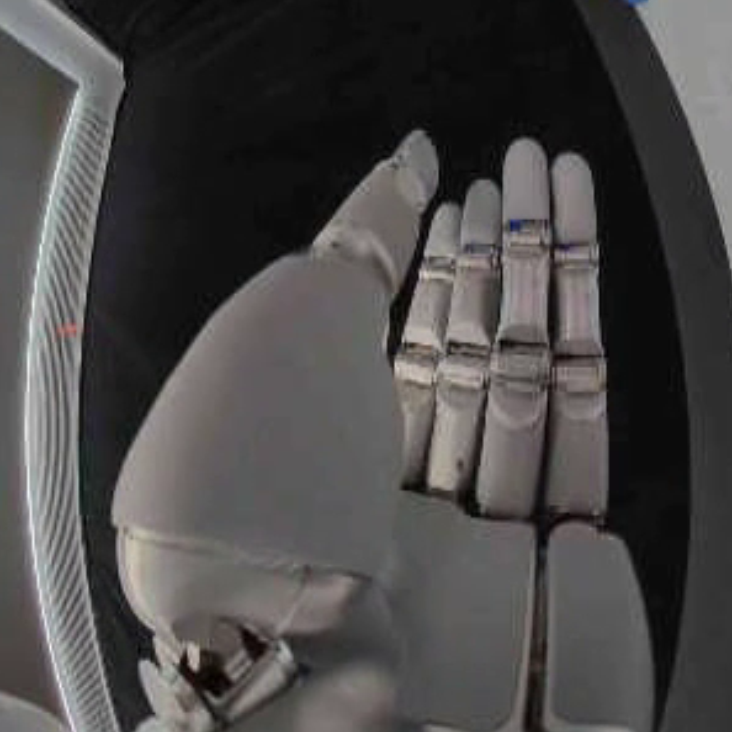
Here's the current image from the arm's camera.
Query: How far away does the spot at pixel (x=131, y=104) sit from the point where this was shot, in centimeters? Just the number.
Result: 109.0
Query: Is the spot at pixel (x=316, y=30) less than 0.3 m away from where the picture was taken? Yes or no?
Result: no
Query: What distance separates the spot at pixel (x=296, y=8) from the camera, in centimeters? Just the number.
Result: 82.7
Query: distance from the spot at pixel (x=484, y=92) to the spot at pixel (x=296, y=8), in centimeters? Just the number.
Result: 69.7
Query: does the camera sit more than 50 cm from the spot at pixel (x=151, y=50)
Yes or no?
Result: yes
